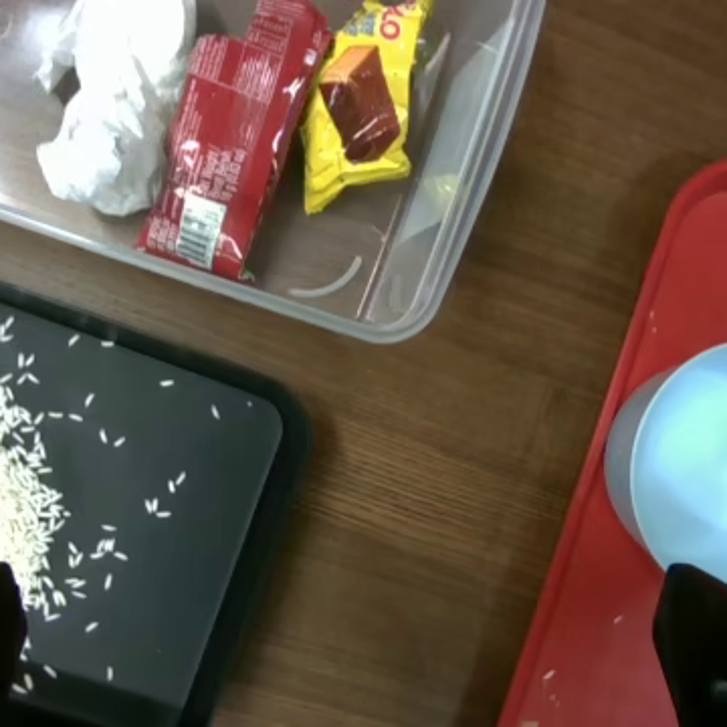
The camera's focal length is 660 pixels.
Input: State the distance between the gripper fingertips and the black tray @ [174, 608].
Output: about 23.0 cm
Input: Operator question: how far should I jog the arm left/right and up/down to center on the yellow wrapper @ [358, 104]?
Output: right 0.6 cm and up 5.0 cm
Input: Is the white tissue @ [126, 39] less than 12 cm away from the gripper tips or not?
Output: no
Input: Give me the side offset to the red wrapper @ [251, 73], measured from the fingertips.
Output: left 3.7 cm
